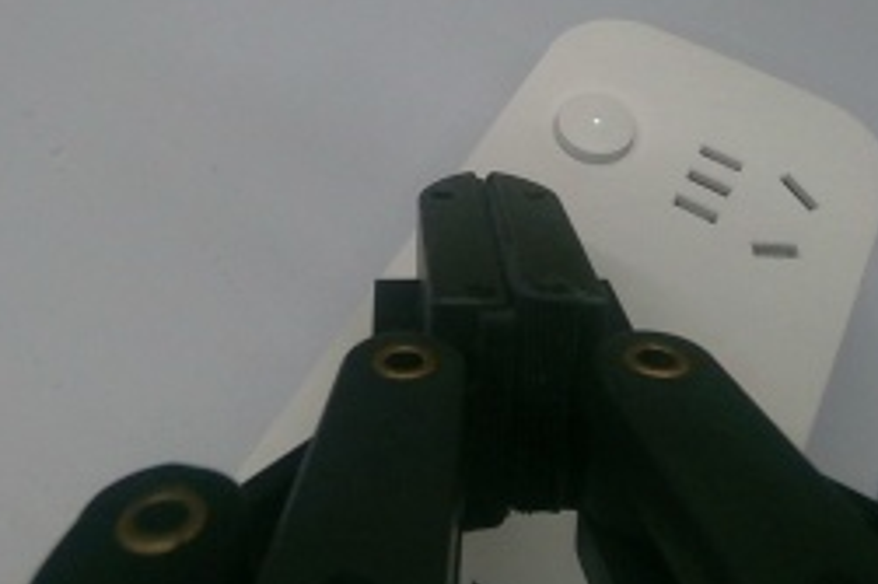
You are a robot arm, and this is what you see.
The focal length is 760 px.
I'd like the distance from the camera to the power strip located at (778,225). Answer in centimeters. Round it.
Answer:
Maybe 13 cm.
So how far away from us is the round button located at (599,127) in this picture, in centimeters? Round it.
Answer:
Maybe 14 cm.
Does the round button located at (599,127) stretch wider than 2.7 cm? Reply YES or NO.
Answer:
NO.
